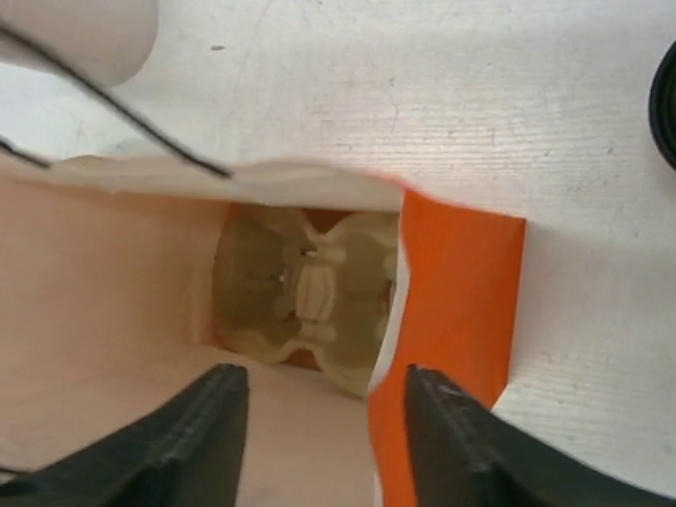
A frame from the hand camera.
> Estimate the camera's range to the surface at (360,353). No need to be exact. Reply in plain English.
I'd say 378mm.
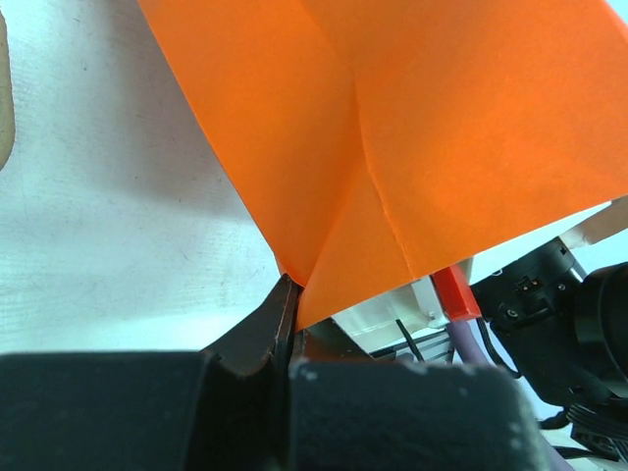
> Estimate the camera's range to the surface at (485,78). No need to be exact. Reply in plain English.
I'd say 101mm.
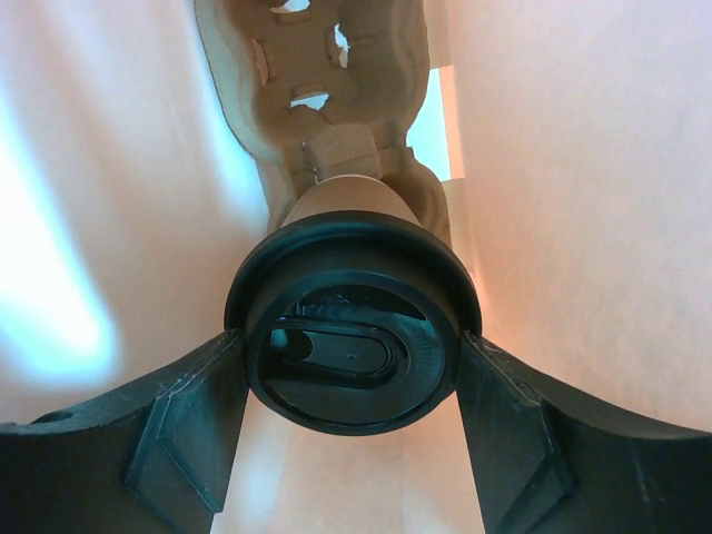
> Estimate the camera's range to the surface at (295,254). No need to be exact. Reply in plain English.
I'd say 127mm.
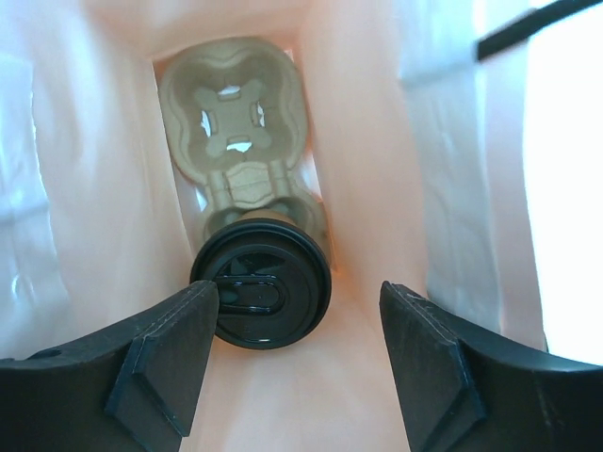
> Estimate the camera's range to the surface at (335,350). No need to be exact. Reply in plain English.
I'd say 241mm.
